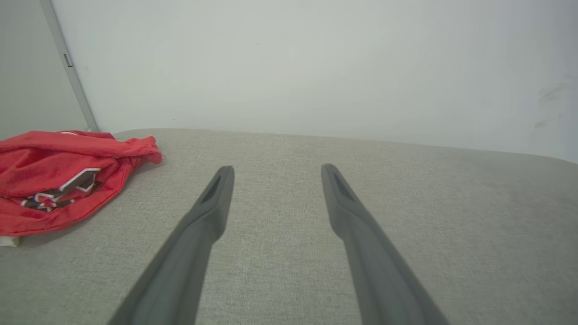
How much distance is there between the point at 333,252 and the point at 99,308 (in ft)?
0.69

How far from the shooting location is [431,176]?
1.139 feet

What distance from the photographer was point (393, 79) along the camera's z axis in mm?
591

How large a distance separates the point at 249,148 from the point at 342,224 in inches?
13.28

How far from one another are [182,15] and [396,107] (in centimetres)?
62.3

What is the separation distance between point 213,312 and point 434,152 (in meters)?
0.46

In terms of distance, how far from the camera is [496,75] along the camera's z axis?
56.5cm

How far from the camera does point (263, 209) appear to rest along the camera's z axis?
26.8cm

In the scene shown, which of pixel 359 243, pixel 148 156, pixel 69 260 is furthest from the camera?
pixel 148 156

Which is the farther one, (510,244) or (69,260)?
(510,244)

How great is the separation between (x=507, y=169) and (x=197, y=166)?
1.829 feet

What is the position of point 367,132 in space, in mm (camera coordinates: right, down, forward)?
(250, -71, 672)

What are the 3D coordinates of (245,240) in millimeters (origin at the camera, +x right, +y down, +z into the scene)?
(-42, 88, 229)

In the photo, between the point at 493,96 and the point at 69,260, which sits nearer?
the point at 69,260

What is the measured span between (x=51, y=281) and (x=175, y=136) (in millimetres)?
298

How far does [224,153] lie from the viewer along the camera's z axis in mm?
384

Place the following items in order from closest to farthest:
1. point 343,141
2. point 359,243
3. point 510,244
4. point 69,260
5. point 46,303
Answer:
point 359,243, point 46,303, point 69,260, point 510,244, point 343,141

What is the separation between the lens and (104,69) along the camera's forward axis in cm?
62.3

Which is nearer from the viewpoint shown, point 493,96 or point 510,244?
point 510,244

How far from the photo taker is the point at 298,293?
0.624 feet

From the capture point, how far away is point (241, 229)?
0.24 meters

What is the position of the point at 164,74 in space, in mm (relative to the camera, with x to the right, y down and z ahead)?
(-346, -234, 622)

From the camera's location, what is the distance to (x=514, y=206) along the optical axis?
29.3 cm
